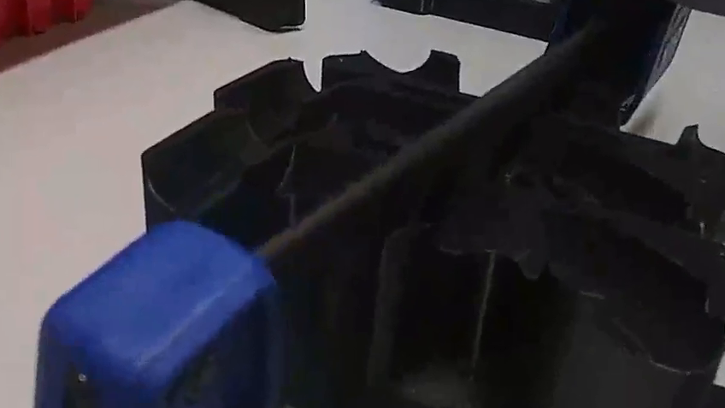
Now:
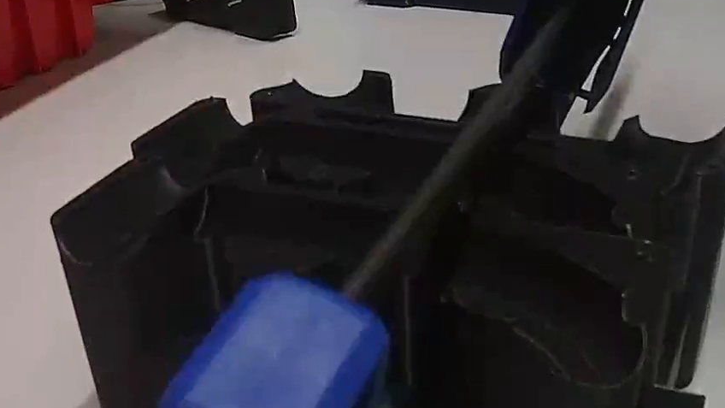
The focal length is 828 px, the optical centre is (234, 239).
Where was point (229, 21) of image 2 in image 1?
[236, 5]
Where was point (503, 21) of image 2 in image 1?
[529, 36]
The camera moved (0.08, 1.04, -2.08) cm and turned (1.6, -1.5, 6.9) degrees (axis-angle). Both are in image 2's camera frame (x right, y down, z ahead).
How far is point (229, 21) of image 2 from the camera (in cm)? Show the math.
Match in image 1: (236, 5)
Lens distortion: small
Corrected for the turn = (236, 5) rotated by (-1.6, 1.5, -6.9) degrees = (231, 30)
Shift in y = 30 - 21 = 9 px, too small to triangulate
Depth ≈ 48.7 cm
